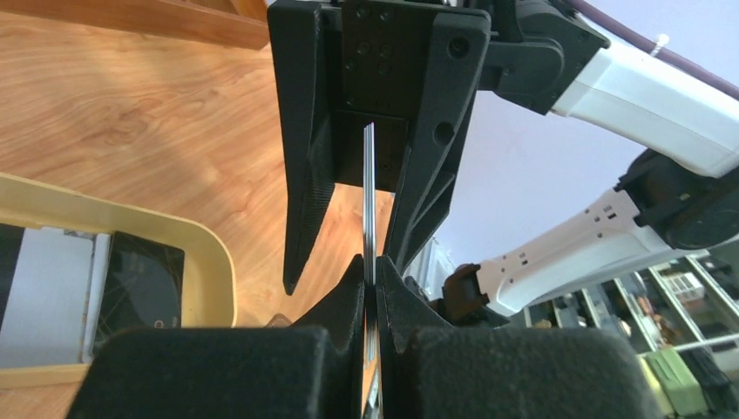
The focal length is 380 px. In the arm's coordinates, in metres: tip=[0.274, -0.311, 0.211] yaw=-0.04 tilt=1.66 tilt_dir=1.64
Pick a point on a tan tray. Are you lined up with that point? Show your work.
Tan tray: at (37, 204)
Going straight down, the gripper lands at: (123, 387)
Offset right in the image ≈ -0.103 m
Offset up in the image ≈ 0.064 m
Image right, in the arm's axes = (cos(yaw), sin(yaw)) = (cos(-0.04), sin(-0.04)) = (0.999, -0.040)
Image up, in the arm's axes = (-sin(yaw), cos(yaw)) = (0.040, 0.999)
Move = offset right * image right + offset up * image up = -0.103 * (0.999, -0.040) + 0.064 * (0.040, 0.999) = (-0.100, 0.068) m
New position = tip + move = (0.274, -0.311) + (-0.100, 0.068) = (0.174, -0.243) m
Length of the move = sqrt((-0.100)^2 + 0.068^2) = 0.121 m
Lined up (within 0.02 m)? 0.121 >= 0.02, so no
